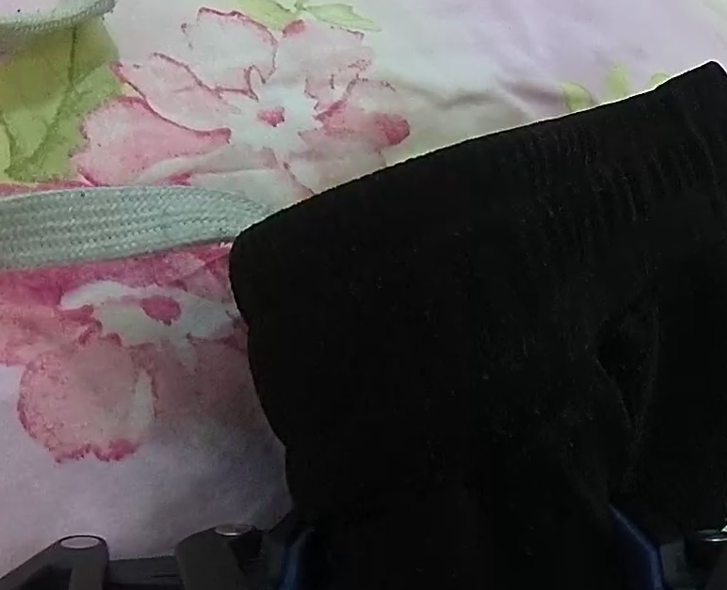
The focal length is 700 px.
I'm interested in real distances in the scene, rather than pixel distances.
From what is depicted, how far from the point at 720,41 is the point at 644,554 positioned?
1.186 ft

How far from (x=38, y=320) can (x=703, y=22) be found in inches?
15.11

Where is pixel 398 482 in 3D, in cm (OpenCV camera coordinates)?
(0.6, 3.2, 11.7)

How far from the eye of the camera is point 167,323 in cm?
12.7

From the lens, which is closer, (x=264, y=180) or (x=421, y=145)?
(x=264, y=180)

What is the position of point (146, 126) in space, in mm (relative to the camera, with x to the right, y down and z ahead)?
(-47, -36, 142)

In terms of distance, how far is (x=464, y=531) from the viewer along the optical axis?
11.8 centimetres

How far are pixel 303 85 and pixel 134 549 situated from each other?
0.115m

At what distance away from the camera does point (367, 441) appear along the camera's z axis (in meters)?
0.118

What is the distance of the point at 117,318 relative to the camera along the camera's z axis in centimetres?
12.2

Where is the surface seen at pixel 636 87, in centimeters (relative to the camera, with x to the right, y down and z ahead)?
(10.9, -8.7, 26.1)

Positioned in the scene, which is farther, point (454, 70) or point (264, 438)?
point (454, 70)

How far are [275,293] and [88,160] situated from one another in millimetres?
49

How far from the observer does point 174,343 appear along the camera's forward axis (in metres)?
0.126

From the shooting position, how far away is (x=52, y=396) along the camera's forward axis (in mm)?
110

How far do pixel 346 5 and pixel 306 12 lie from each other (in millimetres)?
16

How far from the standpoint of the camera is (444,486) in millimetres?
119

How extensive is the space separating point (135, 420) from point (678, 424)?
0.130m

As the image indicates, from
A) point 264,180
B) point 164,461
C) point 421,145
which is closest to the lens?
point 164,461

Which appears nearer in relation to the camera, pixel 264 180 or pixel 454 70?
pixel 264 180

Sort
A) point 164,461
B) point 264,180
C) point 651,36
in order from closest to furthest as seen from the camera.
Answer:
point 164,461
point 264,180
point 651,36

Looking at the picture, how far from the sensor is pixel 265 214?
5.80 inches

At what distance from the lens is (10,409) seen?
0.105 meters
